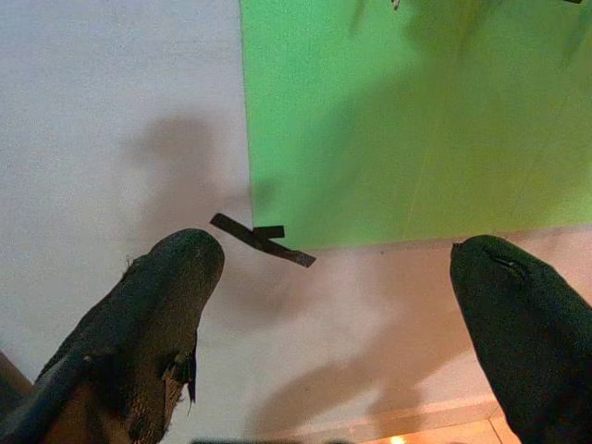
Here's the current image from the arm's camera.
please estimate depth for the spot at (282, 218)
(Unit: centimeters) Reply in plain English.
The distance between the lens and the spot at (282, 218) is 38.3 centimeters.
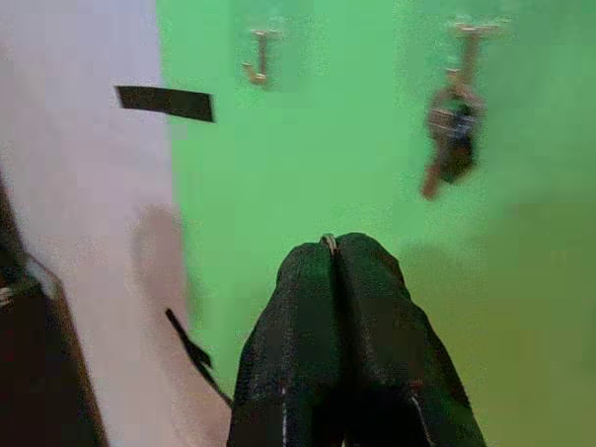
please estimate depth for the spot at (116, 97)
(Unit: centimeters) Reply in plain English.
The distance between the lens and the spot at (116, 97) is 28.6 centimeters.
